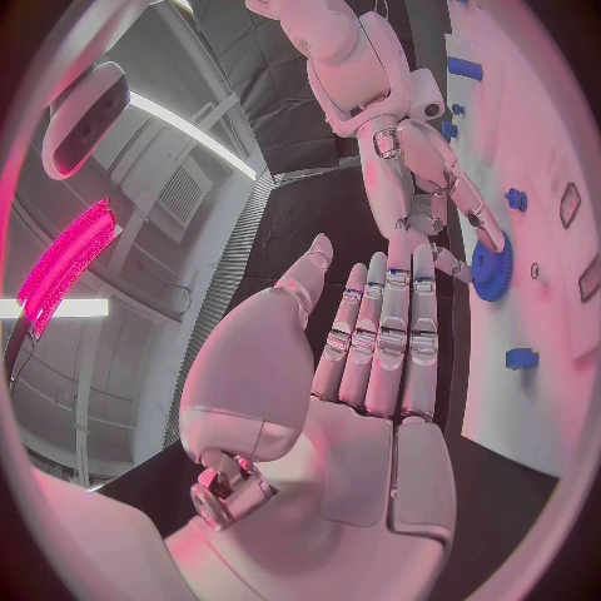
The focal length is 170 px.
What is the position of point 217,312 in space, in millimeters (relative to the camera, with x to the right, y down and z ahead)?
(-751, 71, 1374)

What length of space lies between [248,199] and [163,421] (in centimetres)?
213.1

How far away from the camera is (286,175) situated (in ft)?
4.735

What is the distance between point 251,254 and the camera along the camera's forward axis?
1352 millimetres

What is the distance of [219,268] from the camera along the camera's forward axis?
1.584 metres

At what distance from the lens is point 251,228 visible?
1.493 m

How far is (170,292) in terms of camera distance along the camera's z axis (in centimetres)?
161.8

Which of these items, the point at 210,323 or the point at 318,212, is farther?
the point at 210,323

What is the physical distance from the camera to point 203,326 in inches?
56.28

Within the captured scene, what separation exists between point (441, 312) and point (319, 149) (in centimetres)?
116.7

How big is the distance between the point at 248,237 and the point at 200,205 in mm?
944

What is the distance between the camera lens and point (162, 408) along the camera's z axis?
128.9 cm

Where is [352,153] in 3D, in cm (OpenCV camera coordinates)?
(37.0, -90.4, 108.4)

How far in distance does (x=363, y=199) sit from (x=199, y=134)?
1.411 meters

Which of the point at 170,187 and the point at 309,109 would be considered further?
the point at 170,187

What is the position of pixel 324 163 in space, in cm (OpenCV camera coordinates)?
(16.6, -86.6, 116.3)

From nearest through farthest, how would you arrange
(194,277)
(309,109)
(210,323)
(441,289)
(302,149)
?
1. (441,289)
2. (309,109)
3. (302,149)
4. (210,323)
5. (194,277)

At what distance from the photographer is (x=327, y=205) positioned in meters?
1.059

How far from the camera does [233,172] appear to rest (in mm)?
2023

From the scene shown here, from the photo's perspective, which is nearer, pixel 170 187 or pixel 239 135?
pixel 170 187

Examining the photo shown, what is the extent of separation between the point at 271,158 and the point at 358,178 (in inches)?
30.16

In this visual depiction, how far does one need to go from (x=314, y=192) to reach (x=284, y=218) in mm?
279

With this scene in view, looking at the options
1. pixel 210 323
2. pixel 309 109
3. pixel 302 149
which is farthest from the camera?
pixel 210 323
